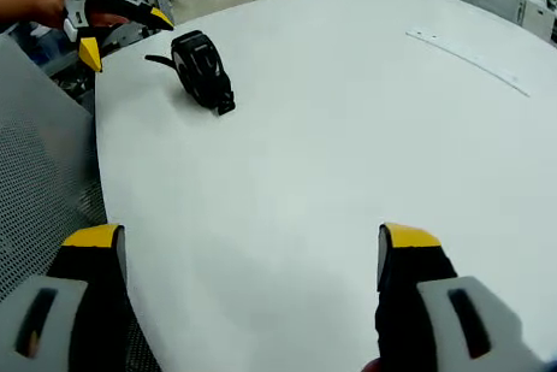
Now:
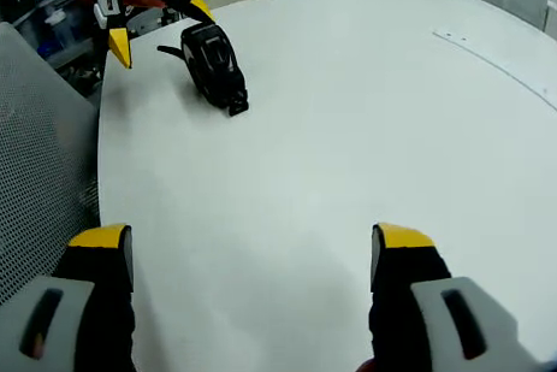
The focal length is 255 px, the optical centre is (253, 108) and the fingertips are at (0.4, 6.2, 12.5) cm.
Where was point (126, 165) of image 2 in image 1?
[124, 168]
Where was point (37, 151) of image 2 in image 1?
[39, 155]
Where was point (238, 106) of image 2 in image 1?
[226, 106]
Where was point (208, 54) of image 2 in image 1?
[197, 60]
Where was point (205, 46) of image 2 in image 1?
[194, 53]
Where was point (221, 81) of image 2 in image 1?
[210, 84]
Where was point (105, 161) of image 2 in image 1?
[105, 164]
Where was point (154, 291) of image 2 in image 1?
[152, 290]
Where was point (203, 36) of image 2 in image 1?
[192, 44]
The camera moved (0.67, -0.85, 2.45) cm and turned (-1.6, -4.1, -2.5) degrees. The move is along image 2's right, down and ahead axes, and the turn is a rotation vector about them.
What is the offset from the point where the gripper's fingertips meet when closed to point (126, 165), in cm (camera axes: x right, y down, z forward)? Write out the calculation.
Match in image 1: (124, 168)
Lens distortion: too large to triangulate
Estimated depth ≈ 23.5 cm
Right of the camera ≈ -13.1 cm
Down from the camera ≈ 5.8 cm
Offset = (right, down, depth) - fingertips = (-13.1, 5.8, 23.5) - (0.4, 6.2, 12.5) = (-13.5, -0.4, 11.0) cm
Between the fingers? no
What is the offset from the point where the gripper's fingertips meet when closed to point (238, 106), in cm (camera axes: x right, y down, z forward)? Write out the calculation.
Match in image 1: (226, 106)
Lens distortion: small
Without the rotation = (226, 106) rotated by (1.6, 4.1, 2.5) degrees = (245, 98)
Disparity in y = 98 - 106 = -8 px, too small to triangulate
Estimated depth ≈ 26.9 cm
Right of the camera = (x - centre x) × depth / focal length = (238 - 253) × 26.9 / 255 = -1.6 cm
Down from the camera = (y - centre y) × depth / focal length = (106 - 108) × 26.9 / 255 = -0.2 cm
Offset = (right, down, depth) - fingertips = (-1.6, -0.2, 26.9) - (0.4, 6.2, 12.5) = (-2.0, -6.4, 14.4) cm
Between the fingers? no
